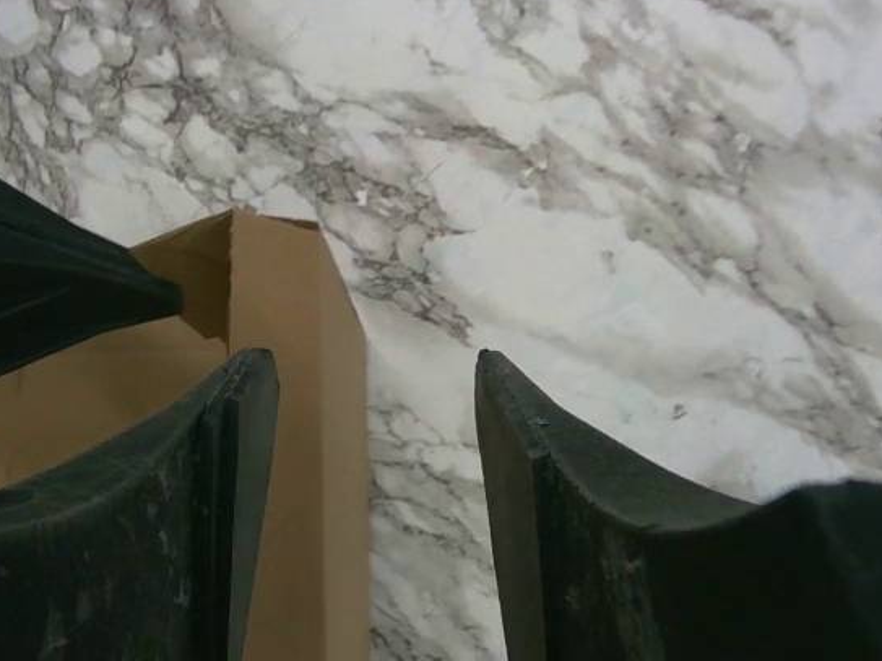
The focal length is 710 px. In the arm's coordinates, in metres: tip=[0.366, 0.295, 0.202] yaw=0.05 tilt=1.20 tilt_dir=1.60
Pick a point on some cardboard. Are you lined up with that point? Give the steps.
Cardboard: pixel (249, 263)
Spot straight below the gripper: (377, 447)
Gap right in the picture ≈ -0.033 m
Gap up in the picture ≈ 0.035 m
Picture right, in the arm's axes = (cos(yaw), sin(yaw)) = (cos(0.05), sin(0.05)) = (0.999, 0.050)
Picture up, in the arm's axes = (-sin(yaw), cos(yaw)) = (-0.050, 0.999)
Move = gap right × picture right + gap up × picture up = -0.033 × (0.999, 0.050) + 0.035 × (-0.050, 0.999) = (-0.035, 0.033) m
New position = tip + move = (0.366, 0.295) + (-0.035, 0.033) = (0.331, 0.328) m
Length of the move = √((-0.035)² + 0.033²) = 0.048 m
Lined up (within 0.02 m)? 0.048 ≥ 0.02, so no
